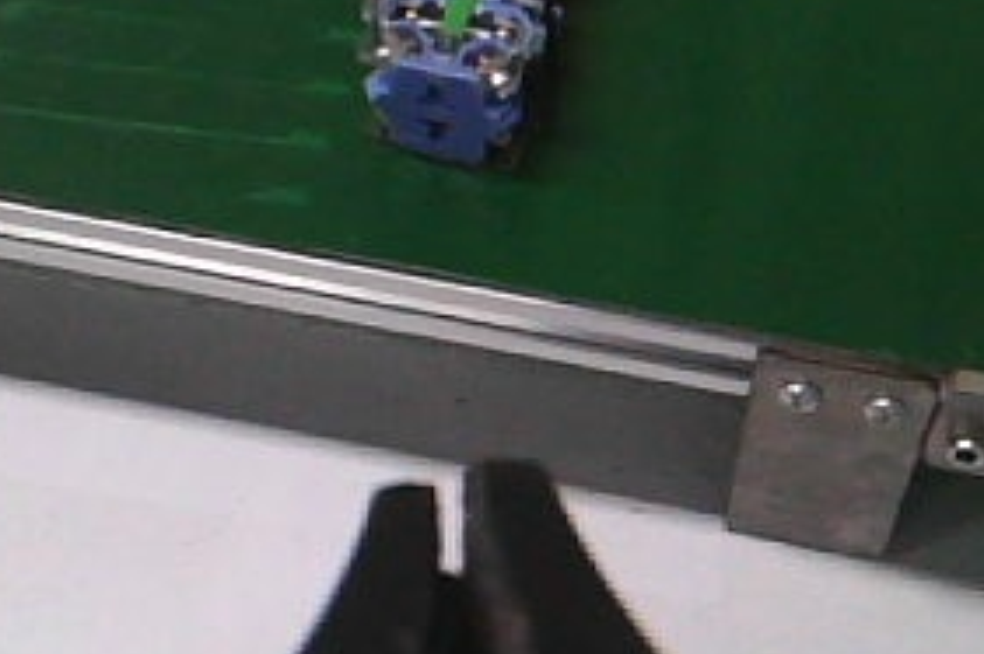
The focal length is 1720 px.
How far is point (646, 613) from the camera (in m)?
0.357
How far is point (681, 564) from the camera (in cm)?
36.4
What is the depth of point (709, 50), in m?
0.362
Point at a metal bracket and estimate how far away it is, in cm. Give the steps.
Location: (831, 424)
Edge pixels: (740, 434), (915, 469)
Span in pixels = sqrt((915 - 740)^2 + (469 - 434)^2) = 178 px
Physical span: about 3.3 cm
Depth = focal length * physical span / span in pixels = 1720 * 3.3 / 178 = 31.9 cm
